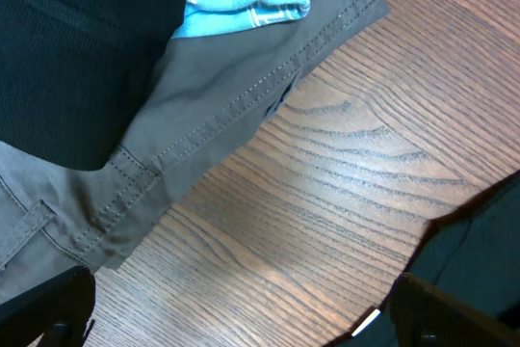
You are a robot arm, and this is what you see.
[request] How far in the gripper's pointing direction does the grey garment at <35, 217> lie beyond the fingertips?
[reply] ~5.4 cm
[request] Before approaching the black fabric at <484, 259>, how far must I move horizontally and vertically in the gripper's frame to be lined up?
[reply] Right: 16.5 cm and down: 7.4 cm
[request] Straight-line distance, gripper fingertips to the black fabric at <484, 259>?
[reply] ~20.3 cm
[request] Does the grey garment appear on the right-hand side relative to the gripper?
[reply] No
